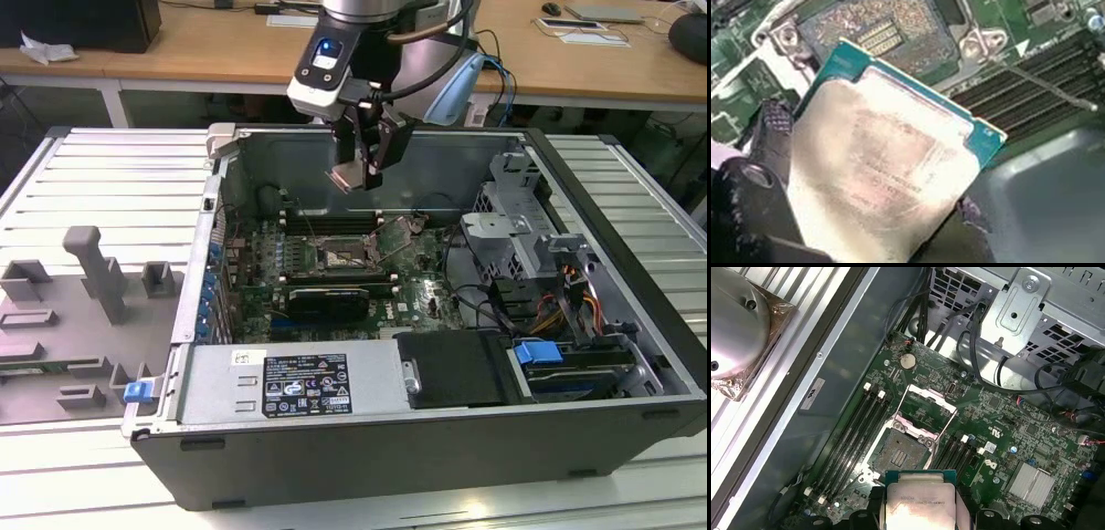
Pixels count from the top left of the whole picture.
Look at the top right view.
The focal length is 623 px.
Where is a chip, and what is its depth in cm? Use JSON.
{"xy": [880, 169], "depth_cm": 13.9}
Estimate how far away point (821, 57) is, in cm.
28.8
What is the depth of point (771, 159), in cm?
12.7
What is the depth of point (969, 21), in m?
0.279
